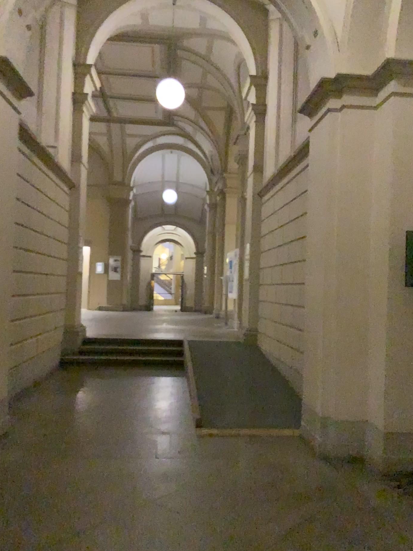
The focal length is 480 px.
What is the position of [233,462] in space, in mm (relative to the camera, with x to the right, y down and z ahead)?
(203, 1424, 3675)

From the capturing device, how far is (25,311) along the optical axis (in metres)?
4.92

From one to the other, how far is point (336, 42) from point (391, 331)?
241cm

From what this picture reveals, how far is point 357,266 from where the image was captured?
3.81m

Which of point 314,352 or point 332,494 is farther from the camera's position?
point 314,352

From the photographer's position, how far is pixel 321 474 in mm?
3499

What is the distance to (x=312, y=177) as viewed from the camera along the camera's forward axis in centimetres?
425

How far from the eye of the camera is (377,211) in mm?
3641

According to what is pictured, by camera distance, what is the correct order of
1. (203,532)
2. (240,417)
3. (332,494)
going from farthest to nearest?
1. (240,417)
2. (332,494)
3. (203,532)

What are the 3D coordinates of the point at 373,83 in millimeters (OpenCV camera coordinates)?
(1304, -1503, 3756)

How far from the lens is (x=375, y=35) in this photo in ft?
12.7

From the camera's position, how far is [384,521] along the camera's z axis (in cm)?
285

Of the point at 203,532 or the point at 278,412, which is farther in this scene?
the point at 278,412

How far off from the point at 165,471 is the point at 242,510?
745mm

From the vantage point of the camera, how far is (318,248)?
411 centimetres

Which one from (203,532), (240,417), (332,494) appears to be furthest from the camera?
(240,417)

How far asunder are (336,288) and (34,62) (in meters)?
3.49

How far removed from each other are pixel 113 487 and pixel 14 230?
2439 millimetres

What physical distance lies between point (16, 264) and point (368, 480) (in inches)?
137

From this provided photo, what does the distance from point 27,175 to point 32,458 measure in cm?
265

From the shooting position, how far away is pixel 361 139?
383cm

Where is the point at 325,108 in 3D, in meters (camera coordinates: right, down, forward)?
(1.03, -1.44, 4.15)

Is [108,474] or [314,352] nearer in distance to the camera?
[108,474]
